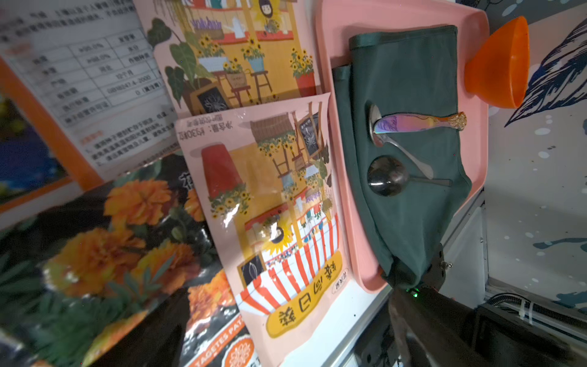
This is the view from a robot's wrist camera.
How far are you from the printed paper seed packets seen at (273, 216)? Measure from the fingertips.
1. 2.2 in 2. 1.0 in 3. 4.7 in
1
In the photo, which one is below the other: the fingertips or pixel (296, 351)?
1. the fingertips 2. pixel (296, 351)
2
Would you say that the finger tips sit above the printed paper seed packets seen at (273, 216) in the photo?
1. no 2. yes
1
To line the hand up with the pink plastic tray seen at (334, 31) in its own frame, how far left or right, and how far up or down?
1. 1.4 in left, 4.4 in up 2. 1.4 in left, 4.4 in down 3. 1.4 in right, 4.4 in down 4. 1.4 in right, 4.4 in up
4
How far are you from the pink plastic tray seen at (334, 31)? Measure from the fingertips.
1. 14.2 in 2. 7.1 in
2
